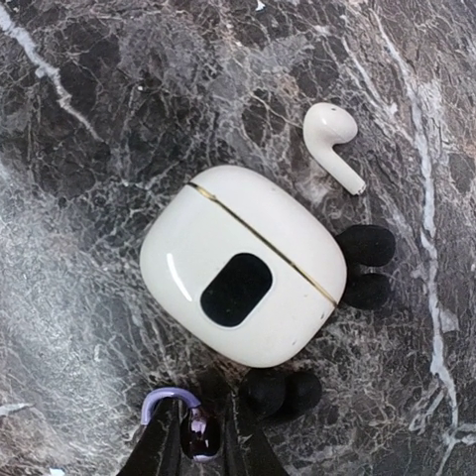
Locate a loose earbud and estimate the distance from the camera (centimetres). Don't guess: give "not visible" if it isn't shown.
333,139, 9.7 cm
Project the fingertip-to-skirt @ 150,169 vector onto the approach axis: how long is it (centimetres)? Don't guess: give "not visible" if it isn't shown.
not visible
